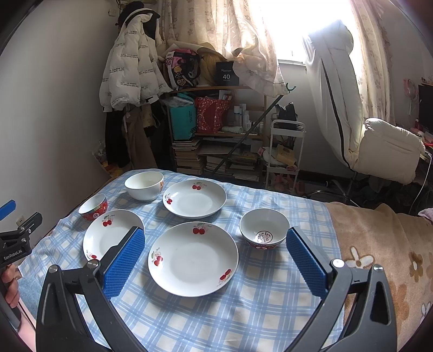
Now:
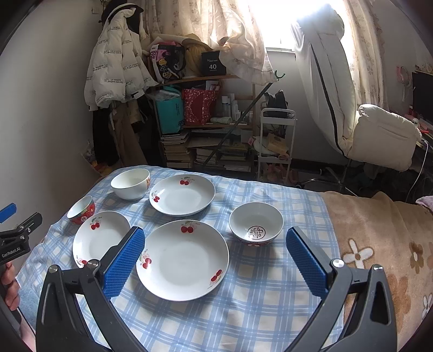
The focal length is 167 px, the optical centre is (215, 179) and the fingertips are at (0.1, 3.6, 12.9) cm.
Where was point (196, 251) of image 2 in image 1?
[206, 251]
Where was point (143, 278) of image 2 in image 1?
[154, 274]
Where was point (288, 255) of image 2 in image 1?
[291, 258]
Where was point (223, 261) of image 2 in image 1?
[232, 262]
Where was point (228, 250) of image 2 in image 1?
[237, 251]
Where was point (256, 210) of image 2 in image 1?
[265, 216]
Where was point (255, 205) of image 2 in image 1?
[264, 211]
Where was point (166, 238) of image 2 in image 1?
[178, 238]
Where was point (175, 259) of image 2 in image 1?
[185, 258]
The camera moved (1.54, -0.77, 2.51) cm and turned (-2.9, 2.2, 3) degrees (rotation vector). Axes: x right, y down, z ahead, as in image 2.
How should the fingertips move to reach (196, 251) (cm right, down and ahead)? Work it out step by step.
Match in image 1: (206, 251)
Lens distortion: small
Corrected for the turn = (206, 251) rotated by (2.9, -2.2, -3) degrees = (203, 242)
Parallax in y = 242 - 251 = -9 px, too small to triangulate
Depth: about 32.9 cm
Right of the camera: about -4.1 cm
Down from the camera: about 15.1 cm
From the fingertips = (right, down, depth) - fingertips = (-4.1, 15.1, 32.9) - (0.1, 3.6, 12.9) = (-4.2, 11.5, 20.0) cm
Between the fingers? no
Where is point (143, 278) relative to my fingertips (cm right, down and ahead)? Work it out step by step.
Match in image 1: (154, 274)
Lens distortion: too large to triangulate
Depth: about 25.4 cm
Right of the camera: about -13.7 cm
Down from the camera: about 18.7 cm
From the fingertips = (right, down, depth) - fingertips = (-13.7, 18.7, 25.4) - (0.1, 3.6, 12.9) = (-13.8, 15.1, 12.5) cm
Between the fingers? no
